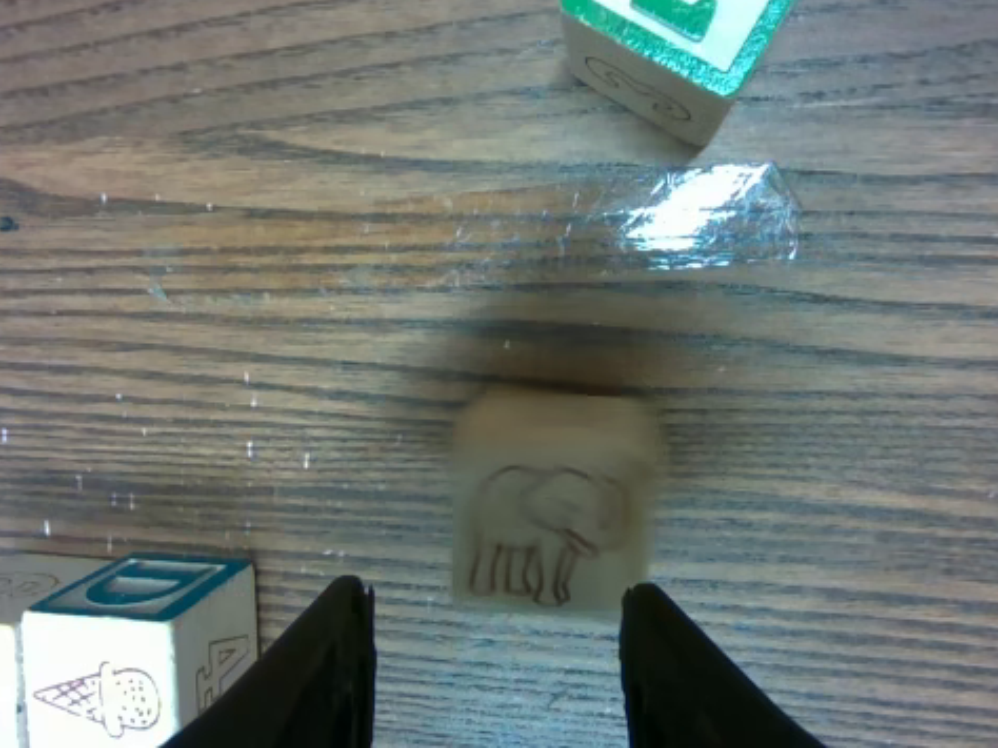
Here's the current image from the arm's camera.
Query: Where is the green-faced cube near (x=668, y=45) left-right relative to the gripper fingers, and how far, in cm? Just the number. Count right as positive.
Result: 2.2
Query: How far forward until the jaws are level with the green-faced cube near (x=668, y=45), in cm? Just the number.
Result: 3.5
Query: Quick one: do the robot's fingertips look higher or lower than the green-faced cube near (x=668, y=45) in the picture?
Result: lower
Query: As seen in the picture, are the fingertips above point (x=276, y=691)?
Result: yes
